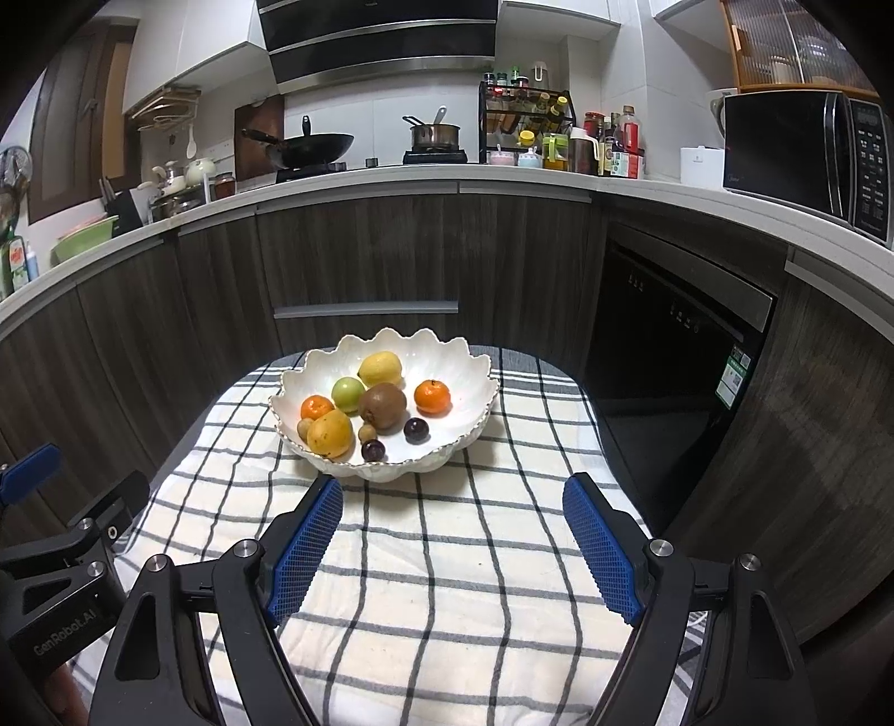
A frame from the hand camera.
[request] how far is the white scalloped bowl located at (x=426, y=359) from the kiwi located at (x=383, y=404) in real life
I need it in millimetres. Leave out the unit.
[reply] 136
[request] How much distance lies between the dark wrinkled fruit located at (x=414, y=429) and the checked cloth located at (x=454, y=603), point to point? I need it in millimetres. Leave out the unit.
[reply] 209
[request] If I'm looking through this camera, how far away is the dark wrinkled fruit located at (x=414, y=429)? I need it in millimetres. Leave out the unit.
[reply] 404
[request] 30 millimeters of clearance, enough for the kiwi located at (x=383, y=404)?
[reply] no
